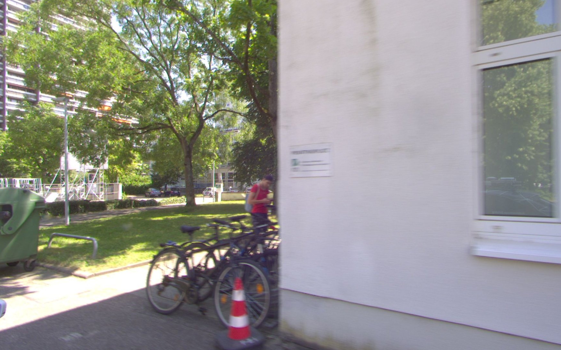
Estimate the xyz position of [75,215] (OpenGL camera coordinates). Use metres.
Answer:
(-10.15, -1.94, -15.84)

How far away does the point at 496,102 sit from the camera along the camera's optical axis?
9.25 feet

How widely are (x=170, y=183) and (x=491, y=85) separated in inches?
2332

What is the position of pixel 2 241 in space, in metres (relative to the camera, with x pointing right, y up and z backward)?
(-4.57, -1.04, -5.27)

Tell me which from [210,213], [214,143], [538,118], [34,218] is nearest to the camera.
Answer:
[538,118]

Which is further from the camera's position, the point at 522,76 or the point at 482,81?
the point at 522,76

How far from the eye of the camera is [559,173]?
258 centimetres

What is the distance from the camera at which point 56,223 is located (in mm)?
12522

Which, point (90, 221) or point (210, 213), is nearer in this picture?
point (90, 221)

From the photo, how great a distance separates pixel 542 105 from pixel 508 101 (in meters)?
0.24

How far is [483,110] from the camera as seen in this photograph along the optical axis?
248 cm

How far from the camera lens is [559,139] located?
2.16 metres

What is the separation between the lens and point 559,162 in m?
2.59

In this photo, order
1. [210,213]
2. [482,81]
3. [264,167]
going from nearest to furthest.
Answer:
[482,81] < [210,213] < [264,167]

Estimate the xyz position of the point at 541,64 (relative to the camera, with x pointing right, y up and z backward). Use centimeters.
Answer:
(196, 80, -236)

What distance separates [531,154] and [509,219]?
563 millimetres

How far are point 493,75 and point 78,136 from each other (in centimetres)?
1926

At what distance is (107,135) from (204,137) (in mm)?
8728

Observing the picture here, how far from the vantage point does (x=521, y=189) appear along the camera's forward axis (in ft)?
8.93

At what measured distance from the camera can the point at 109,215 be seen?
50.6ft

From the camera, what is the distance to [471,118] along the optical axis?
7.12 ft

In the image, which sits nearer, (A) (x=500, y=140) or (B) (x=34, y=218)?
(A) (x=500, y=140)

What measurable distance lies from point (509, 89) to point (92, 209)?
2066cm
